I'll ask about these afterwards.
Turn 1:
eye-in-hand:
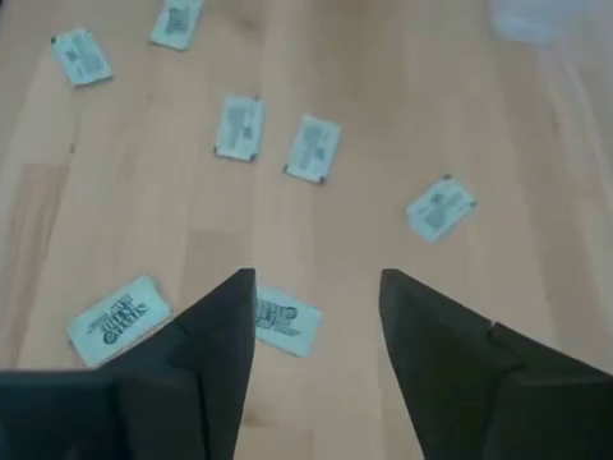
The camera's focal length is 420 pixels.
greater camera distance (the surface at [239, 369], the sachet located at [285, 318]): The sachet located at [285, 318]
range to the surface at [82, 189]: 293mm
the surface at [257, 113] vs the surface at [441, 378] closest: The surface at [441, 378]
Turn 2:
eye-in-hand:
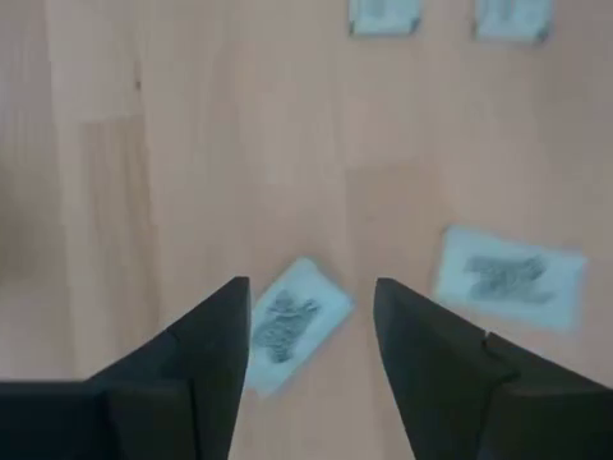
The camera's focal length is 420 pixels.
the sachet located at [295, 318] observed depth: 198mm
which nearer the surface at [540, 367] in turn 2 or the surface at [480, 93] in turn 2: The surface at [540, 367] in turn 2
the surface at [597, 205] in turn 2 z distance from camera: 202mm
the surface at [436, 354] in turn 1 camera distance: 72mm
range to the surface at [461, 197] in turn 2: 202mm
